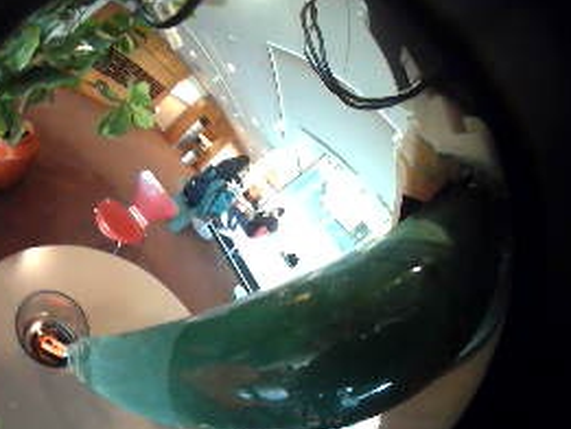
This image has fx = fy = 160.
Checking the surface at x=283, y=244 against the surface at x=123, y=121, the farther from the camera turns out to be the surface at x=283, y=244.
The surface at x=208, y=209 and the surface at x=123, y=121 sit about 1.68 meters from each other.
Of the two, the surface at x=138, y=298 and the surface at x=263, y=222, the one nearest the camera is the surface at x=138, y=298.
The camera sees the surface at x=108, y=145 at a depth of 1.78 meters.
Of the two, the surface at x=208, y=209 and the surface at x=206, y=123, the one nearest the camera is the surface at x=208, y=209.
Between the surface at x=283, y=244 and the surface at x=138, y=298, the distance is 4.16 meters.
